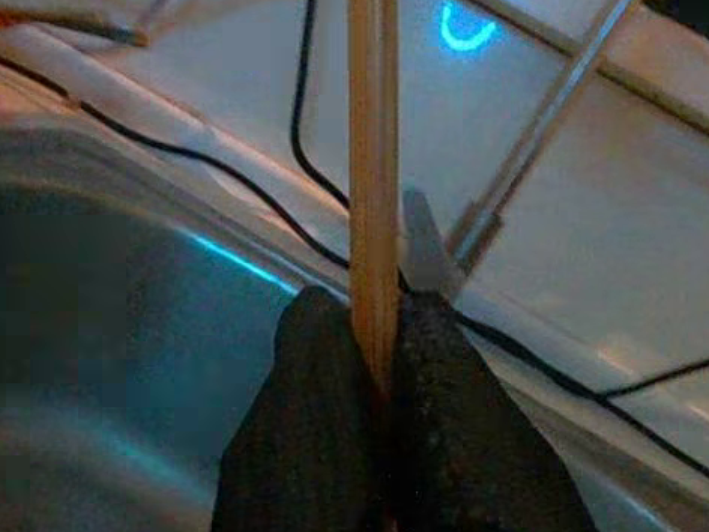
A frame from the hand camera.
the chopstick at (371, 136)–the surface at (152, 362) distance - 32.8 cm.
which farther the chopstick at (371, 136) or the surface at (123, 128) - The surface at (123, 128).
the surface at (165, 185) range from camera - 39.2 cm.
farther from camera (the surface at (648, 379) vs the surface at (491, 406)) - The surface at (648, 379).
front-most of the surface at (152, 362), the surface at (379, 388) - The surface at (379, 388).
measured distance the surface at (491, 406) to the surface at (648, 379) - 42.8 cm.
the surface at (218, 33) range from camera - 42.3 cm.
